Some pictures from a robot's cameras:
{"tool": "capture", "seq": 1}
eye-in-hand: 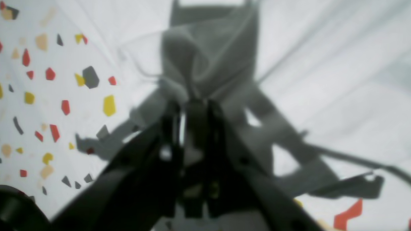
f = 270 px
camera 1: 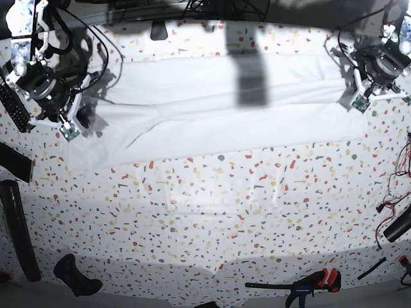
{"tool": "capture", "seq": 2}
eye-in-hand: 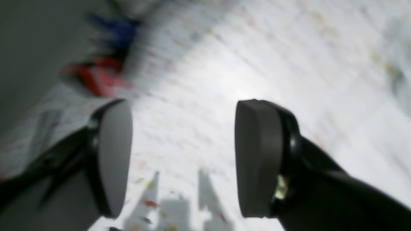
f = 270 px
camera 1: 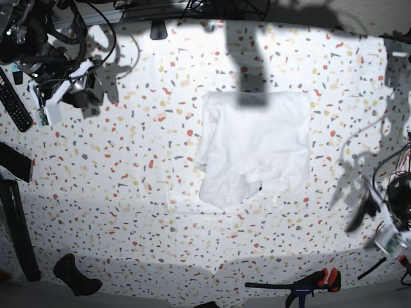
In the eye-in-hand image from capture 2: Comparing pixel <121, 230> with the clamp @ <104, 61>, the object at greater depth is the clamp @ <104, 61>.
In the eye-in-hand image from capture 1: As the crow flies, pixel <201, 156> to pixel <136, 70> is 9.5 cm.
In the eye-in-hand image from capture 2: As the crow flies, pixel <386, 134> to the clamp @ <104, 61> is 40.4 cm.
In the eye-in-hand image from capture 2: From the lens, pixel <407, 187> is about 25.9 cm away.
